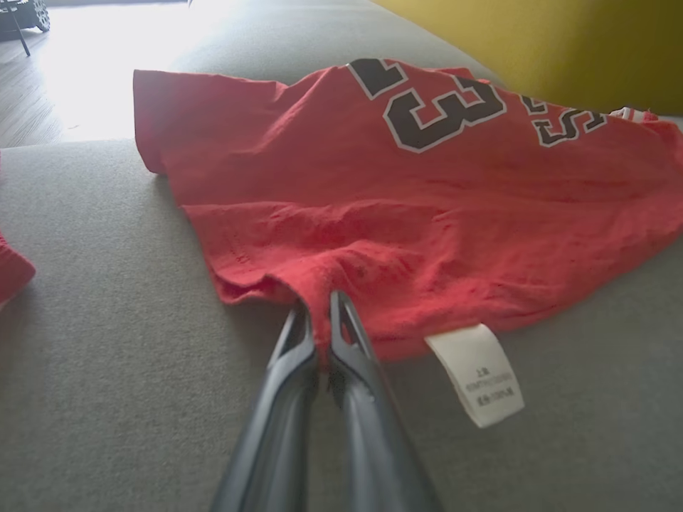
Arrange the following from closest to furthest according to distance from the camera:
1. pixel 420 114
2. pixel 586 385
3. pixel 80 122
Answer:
pixel 586 385 < pixel 420 114 < pixel 80 122

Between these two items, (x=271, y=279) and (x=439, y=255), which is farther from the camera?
(x=439, y=255)

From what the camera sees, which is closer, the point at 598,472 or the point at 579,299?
the point at 598,472

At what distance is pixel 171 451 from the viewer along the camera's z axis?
11.6 centimetres

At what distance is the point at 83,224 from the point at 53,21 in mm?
3019

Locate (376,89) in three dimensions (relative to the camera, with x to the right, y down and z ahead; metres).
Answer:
(0.023, -0.112, 0.231)

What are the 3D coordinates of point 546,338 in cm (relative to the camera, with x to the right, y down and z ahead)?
(8.9, 3.6, 15.8)

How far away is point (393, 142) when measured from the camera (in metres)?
0.223

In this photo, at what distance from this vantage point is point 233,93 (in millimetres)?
231

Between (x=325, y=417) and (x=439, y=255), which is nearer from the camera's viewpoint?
(x=325, y=417)

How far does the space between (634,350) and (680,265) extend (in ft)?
0.258

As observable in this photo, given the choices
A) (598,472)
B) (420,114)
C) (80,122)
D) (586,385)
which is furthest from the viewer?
(80,122)

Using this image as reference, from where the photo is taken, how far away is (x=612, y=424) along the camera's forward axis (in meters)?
0.135

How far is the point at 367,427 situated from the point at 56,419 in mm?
126

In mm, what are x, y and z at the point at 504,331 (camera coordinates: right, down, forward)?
(70, 33, 156)

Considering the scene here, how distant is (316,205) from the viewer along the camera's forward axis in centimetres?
19.8

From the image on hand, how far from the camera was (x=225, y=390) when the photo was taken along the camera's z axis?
13.2 cm

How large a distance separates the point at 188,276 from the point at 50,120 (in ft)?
4.591

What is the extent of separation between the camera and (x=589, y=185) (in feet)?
0.745

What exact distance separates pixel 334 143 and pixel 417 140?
2.07 inches

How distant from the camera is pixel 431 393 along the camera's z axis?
0.137 meters

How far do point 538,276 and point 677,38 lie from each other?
583 millimetres

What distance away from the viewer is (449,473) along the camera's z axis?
12.0cm
